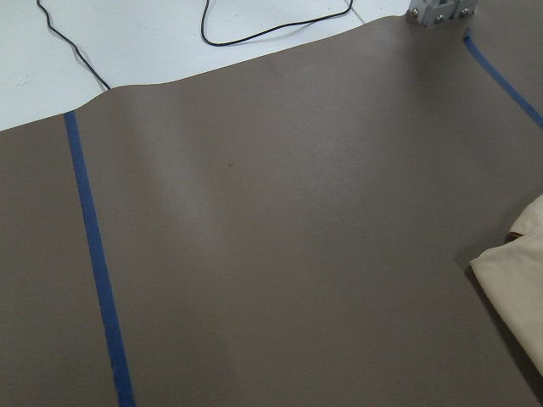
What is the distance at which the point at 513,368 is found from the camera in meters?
0.25

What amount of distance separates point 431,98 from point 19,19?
619mm

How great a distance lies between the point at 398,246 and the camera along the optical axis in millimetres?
297

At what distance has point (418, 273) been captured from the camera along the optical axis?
0.29 m

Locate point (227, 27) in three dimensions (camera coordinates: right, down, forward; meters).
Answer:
(-0.066, -0.268, 0.593)

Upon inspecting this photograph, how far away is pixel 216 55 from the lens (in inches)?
22.12

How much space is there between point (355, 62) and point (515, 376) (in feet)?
0.99

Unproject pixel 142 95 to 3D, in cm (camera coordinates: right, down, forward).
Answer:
(-12.4, -10.5, 37.6)

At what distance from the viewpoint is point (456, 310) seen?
0.893 ft

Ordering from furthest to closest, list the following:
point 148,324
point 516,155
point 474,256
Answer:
1. point 516,155
2. point 474,256
3. point 148,324

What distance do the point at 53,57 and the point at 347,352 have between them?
564 millimetres

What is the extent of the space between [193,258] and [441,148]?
8.99 inches

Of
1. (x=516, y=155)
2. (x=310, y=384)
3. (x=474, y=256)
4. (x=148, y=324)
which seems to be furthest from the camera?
(x=516, y=155)

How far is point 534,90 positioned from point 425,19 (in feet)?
0.42

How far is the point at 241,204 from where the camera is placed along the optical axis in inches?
12.46

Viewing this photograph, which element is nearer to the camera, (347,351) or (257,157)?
(347,351)

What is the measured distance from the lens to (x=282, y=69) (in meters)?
0.39

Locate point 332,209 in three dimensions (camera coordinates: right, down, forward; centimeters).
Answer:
(4.8, 0.3, 31.3)

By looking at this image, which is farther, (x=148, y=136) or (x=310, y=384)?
(x=148, y=136)

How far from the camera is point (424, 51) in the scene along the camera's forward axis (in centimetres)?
40.3

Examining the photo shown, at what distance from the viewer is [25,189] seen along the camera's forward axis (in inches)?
12.82

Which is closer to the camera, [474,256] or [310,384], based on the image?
[310,384]

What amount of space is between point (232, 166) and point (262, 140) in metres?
0.04
